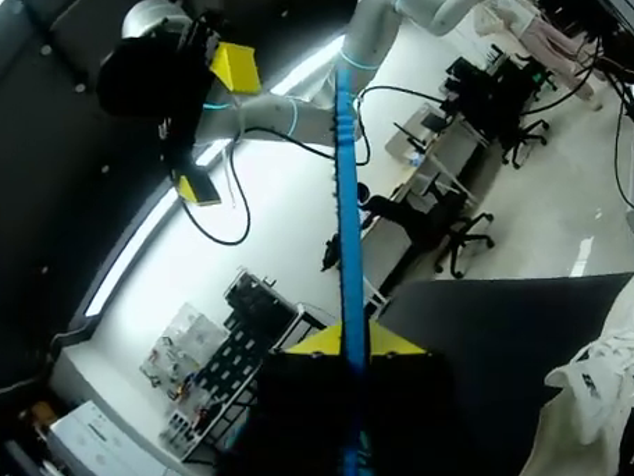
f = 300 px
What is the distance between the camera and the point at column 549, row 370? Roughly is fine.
Around 24 centimeters.
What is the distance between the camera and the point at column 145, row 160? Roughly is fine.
Around 286 centimeters.
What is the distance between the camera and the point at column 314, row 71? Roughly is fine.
Around 321 centimeters.
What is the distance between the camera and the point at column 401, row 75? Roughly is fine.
Around 340 centimeters.
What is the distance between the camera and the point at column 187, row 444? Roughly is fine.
Around 255 centimeters.
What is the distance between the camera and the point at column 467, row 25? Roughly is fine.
Around 345 centimeters.
